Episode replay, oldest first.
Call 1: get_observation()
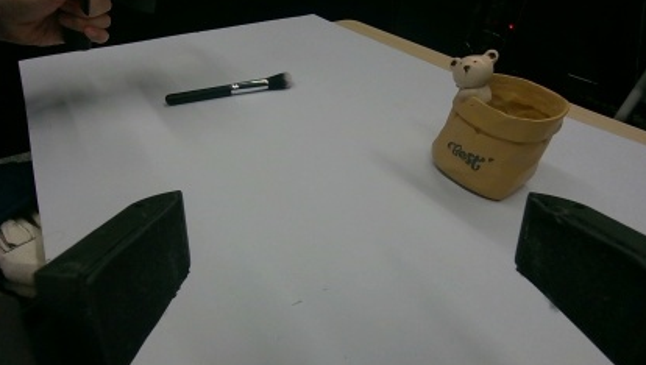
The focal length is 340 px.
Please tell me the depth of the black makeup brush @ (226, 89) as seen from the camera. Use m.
approximately 0.409 meters
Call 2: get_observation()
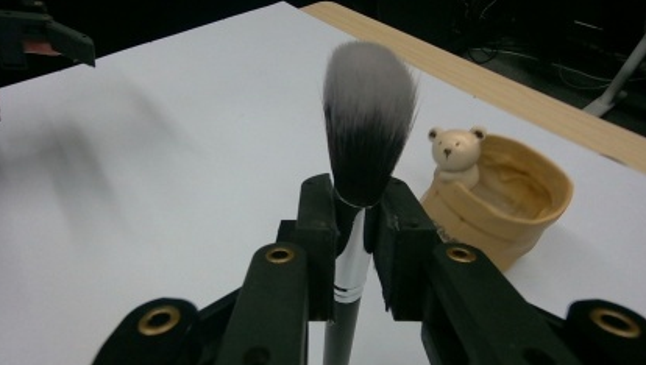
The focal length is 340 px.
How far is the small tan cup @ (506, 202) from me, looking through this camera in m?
approximately 0.252 meters
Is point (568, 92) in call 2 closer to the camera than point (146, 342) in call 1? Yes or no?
no
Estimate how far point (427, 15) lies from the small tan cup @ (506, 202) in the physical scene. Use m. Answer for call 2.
approximately 1.477 meters
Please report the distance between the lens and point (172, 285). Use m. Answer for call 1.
approximately 0.081 meters
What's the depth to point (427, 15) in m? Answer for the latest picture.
approximately 1.482 meters
